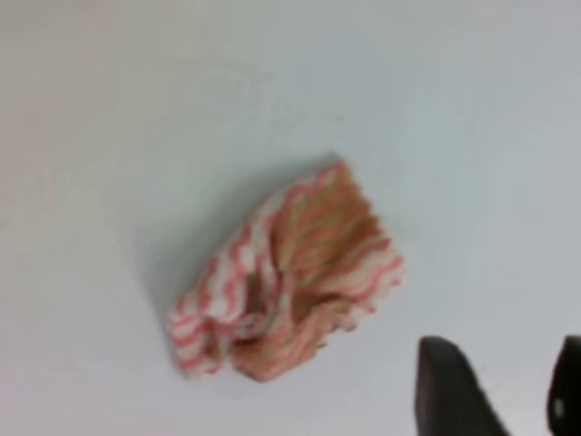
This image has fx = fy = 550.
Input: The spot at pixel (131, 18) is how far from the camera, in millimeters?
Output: 297 millimeters
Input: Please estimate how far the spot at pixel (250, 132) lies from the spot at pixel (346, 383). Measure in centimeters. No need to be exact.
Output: 16 centimeters
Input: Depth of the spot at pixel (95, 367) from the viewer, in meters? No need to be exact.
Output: 0.30 meters
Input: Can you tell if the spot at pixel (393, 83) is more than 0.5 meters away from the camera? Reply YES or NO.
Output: NO
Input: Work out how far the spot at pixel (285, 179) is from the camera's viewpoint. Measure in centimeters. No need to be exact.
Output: 31 centimeters
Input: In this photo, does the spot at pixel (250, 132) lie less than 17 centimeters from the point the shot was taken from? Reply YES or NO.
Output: NO
